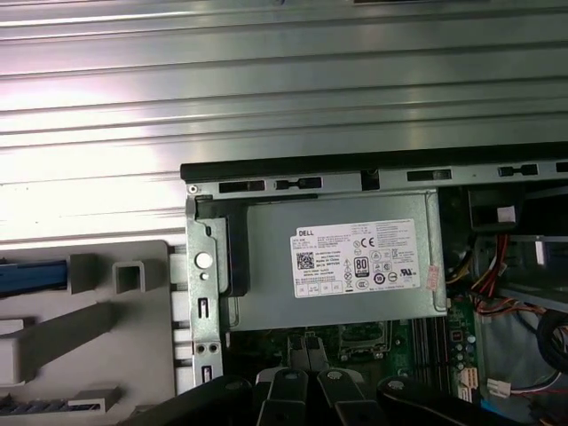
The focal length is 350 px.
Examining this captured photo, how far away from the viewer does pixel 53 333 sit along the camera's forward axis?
26.7 centimetres

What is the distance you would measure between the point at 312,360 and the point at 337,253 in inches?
3.47

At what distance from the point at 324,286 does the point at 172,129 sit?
0.852 ft

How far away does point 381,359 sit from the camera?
34.9 cm

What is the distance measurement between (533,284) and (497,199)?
171 millimetres

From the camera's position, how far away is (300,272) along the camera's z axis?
21.4 centimetres

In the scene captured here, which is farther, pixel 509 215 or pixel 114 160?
pixel 114 160

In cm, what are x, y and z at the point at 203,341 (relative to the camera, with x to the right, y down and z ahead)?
(-4.5, 7.0, 19.7)

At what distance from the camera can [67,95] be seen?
380mm

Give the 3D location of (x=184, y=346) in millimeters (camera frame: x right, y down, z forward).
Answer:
(-105, 136, 367)

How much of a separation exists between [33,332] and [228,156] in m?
0.230

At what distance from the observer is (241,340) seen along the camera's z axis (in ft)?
1.137

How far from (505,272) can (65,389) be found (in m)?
0.468

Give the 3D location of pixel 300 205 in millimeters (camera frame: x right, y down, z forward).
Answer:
(10, -7, 216)

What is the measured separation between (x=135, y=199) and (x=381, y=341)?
29.4 cm

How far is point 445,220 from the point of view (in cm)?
36.7

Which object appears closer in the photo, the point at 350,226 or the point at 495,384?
the point at 350,226

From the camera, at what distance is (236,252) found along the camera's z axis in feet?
0.675

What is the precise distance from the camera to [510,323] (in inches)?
14.54

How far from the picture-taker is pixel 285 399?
9.6cm
